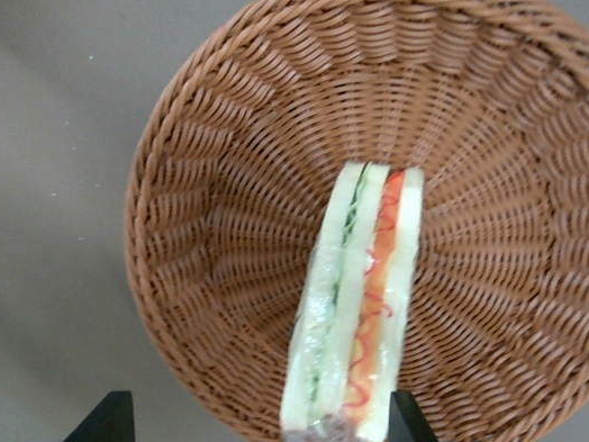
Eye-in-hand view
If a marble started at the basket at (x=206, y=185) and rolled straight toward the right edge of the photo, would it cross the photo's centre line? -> Yes.
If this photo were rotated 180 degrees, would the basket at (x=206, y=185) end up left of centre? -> No.
